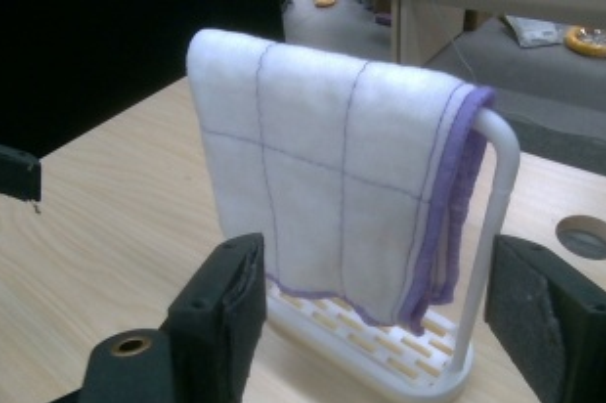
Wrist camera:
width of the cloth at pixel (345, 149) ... 12.4 centimetres
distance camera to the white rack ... 27.2 centimetres
